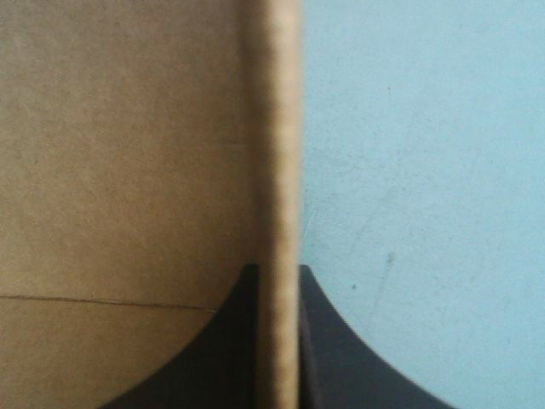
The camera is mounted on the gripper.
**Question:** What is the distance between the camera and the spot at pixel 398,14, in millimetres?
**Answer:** That's 375 mm.

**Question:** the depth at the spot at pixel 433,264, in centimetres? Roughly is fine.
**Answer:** It's roughly 35 cm from the lens.

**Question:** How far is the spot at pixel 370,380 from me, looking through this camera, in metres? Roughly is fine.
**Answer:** About 0.07 m.

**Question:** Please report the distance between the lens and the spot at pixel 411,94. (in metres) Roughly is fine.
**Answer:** Close to 0.36 m.

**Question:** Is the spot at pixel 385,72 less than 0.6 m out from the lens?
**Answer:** Yes.

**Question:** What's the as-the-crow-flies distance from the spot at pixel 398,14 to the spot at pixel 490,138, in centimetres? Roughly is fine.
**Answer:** Around 13 cm.

